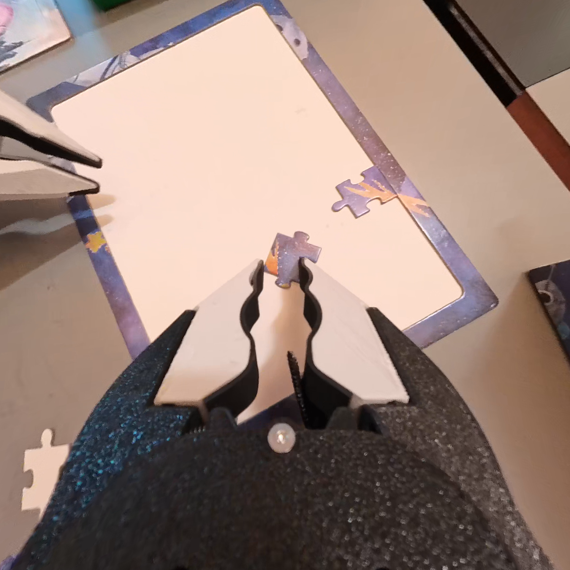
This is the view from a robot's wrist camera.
Can you tell me which is farther away, the surface at (556,519) or the surface at (479,532)? Answer in JSON. Answer: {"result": "surface at (556,519)"}
Range to the surface at (524,65)? (Unit: millimeters) Answer in JSON. Answer: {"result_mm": 173}
If I drew a straight line from the surface at (186,152) to the surface at (479,532), how long would it be? (Unit: millimeters) Answer in JSON. Answer: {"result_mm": 219}
What's the camera depth reading for the surface at (455,285)? (Unit: millimeters) Answer in JSON. Answer: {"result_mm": 150}
If you measured straight from the surface at (524,65) to the surface at (455,285) with a ruler, what would you get? (Unit: millimeters) Answer in JSON. Answer: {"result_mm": 175}
